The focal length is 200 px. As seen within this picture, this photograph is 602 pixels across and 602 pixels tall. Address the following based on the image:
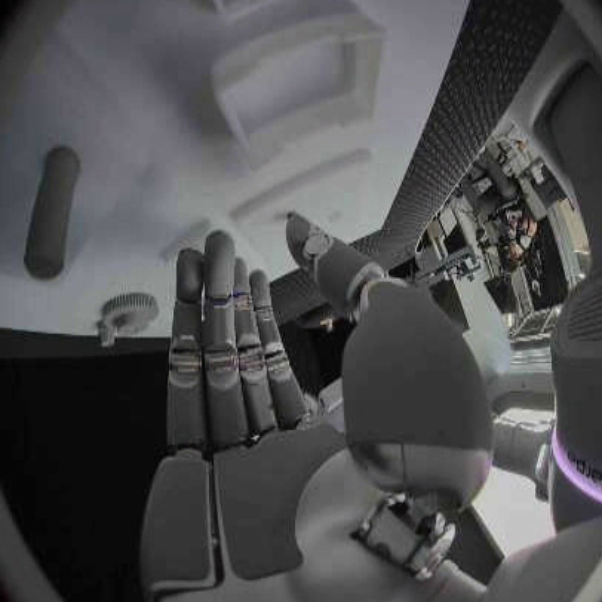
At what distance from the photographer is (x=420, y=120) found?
111 mm

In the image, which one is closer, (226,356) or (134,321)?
(226,356)

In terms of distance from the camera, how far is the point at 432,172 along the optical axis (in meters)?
0.19

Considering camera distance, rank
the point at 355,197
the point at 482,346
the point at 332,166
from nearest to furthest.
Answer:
the point at 332,166 < the point at 355,197 < the point at 482,346

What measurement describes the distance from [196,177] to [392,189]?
18.4cm

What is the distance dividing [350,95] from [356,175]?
2.54 inches

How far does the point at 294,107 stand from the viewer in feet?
0.29

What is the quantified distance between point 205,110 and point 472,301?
3.73 meters

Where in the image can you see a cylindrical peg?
(54,209)

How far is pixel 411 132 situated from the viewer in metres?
0.12

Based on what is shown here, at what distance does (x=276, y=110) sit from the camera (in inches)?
3.36

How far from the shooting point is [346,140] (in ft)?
0.38

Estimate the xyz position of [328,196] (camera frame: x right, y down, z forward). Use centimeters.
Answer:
(2.3, -7.2, 16.3)

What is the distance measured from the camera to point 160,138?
7.0 centimetres

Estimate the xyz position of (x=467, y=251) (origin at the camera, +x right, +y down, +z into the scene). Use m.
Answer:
(1.087, -0.276, 1.024)

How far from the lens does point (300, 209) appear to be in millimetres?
165

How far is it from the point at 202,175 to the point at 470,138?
0.25 meters

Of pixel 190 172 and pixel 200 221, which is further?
pixel 200 221

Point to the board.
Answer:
(229, 91)
